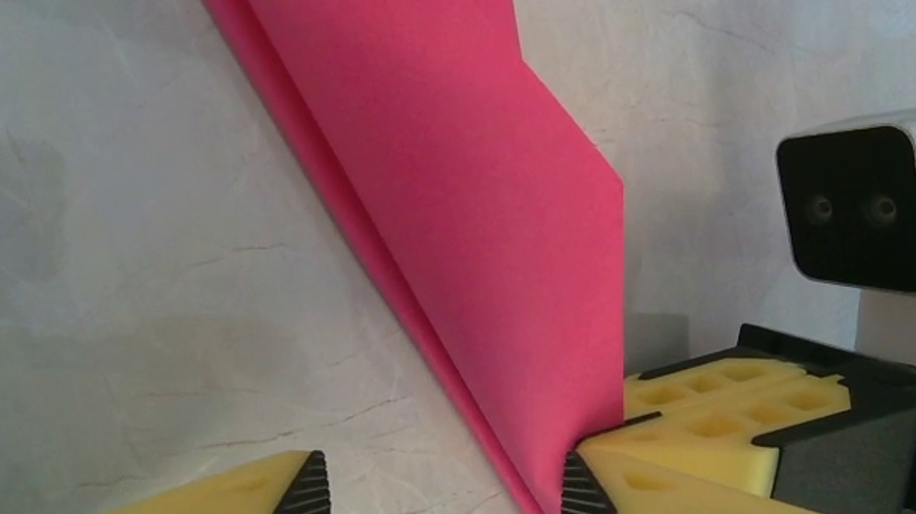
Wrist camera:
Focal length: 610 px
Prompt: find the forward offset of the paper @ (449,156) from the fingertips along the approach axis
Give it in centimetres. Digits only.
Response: 3.9

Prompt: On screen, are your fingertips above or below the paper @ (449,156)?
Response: below

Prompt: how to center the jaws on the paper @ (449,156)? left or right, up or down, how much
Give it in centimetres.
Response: right by 0.1 and up by 3.9

